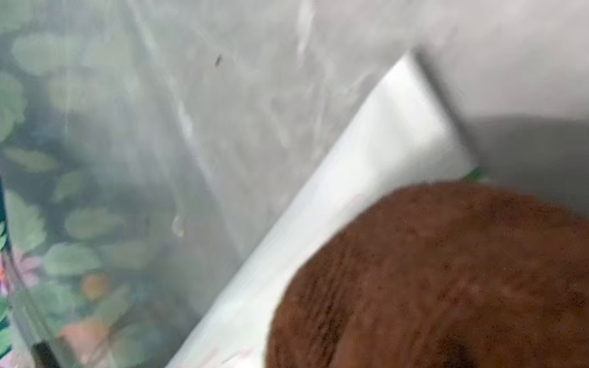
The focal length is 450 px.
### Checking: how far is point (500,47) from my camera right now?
About 2.8 in from the camera.

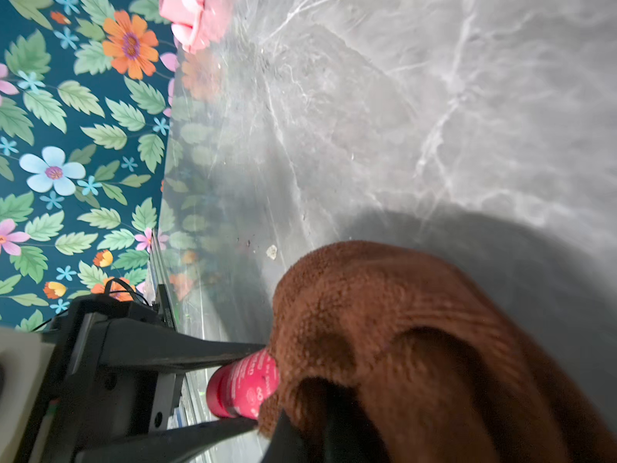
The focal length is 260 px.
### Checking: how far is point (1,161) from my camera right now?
About 18.3 in from the camera.

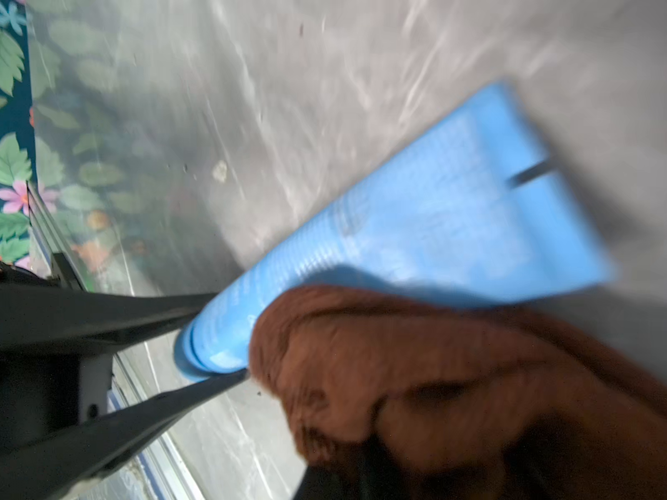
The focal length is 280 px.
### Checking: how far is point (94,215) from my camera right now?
About 11.4 in from the camera.

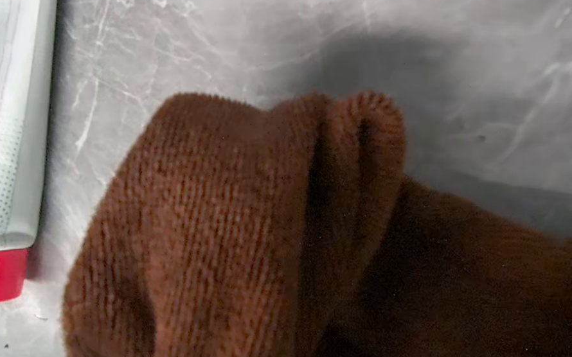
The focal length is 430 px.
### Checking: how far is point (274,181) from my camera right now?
About 3.0 in from the camera.

